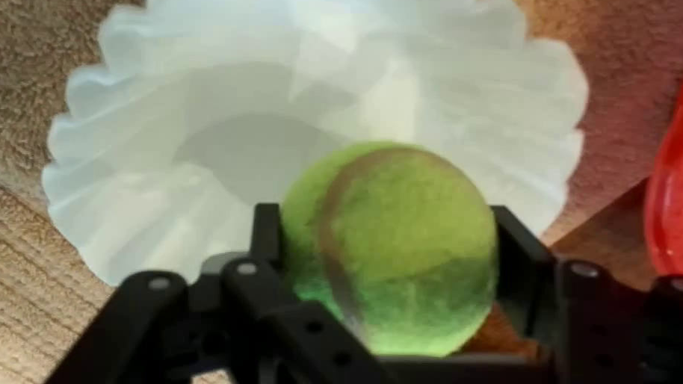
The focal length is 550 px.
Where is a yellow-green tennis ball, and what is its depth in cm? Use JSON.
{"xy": [399, 241], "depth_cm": 13.6}
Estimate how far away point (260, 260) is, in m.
0.126
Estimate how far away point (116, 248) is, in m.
0.186
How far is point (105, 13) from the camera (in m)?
0.185
